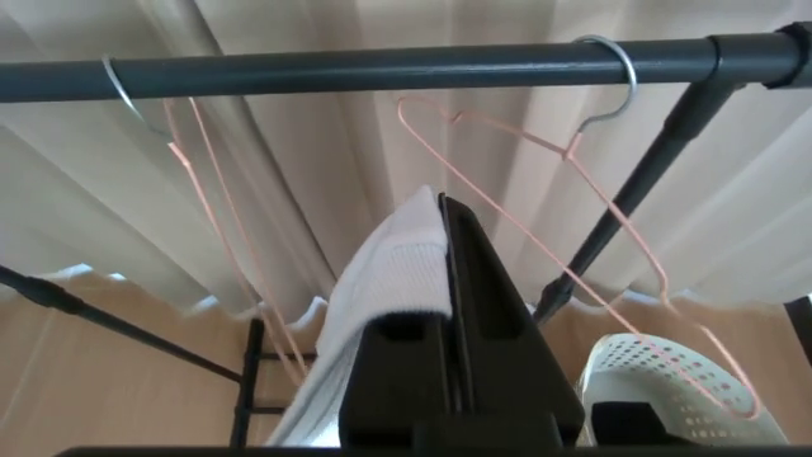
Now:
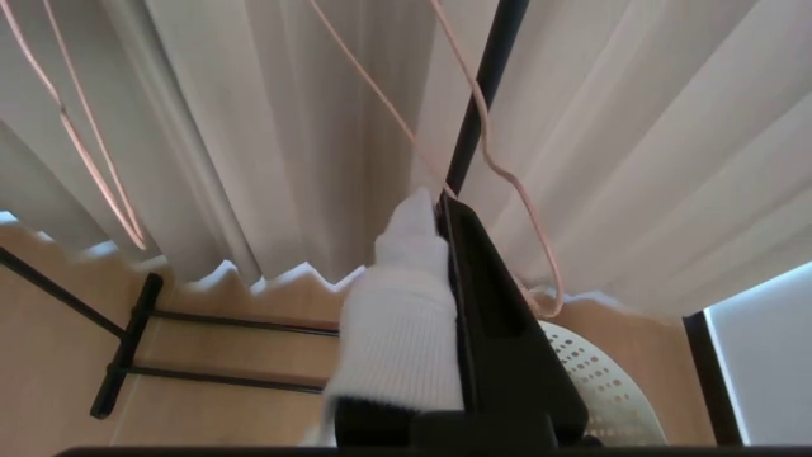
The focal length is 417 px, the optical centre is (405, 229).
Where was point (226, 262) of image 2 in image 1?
[317, 299]
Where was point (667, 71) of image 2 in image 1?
[764, 101]
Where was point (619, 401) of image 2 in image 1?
[730, 404]
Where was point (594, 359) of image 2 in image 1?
[697, 364]
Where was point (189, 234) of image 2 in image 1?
[285, 284]
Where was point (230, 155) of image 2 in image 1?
[326, 223]
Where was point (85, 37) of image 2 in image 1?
[200, 151]
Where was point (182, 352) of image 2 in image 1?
[293, 389]
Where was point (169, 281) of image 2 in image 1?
[269, 324]
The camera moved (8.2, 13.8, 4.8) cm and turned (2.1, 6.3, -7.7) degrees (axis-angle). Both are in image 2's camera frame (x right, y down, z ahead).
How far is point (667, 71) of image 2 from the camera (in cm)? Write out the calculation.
Match in image 1: (764, 101)
Lens distortion: small
Without the rotation = (764, 101) rotated by (-2.1, -6.3, 7.7) degrees = (700, 169)
Parallax in y = 169 - 71 = 98 px
Pixels from centre = 169 - 229 = -60 px
Depth = (focal length * move down - pixels from centre * move ahead) / parallax = (417 * 13.8 - (-60) * 4.8) / 98 = (5754.6 - (-288)) / 98 = 6042.6 / 98 = 61.7 cm
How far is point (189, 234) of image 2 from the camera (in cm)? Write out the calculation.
Match in image 1: (285, 284)
Lens distortion: small
Without the rotation = (285, 284) rotated by (-2.1, -6.3, 7.7) degrees = (225, 282)
Parallax in y = 282 - 234 = 48 px
Pixels from centre = 282 - 229 = 53 px
Depth = (focal length * move down - pixels from centre * move ahead) / parallax = (417 * 13.8 - 53 * 4.8) / 48 = (5754.6 - 254.4) / 48 = 5500.2 / 48 = 114.6 cm
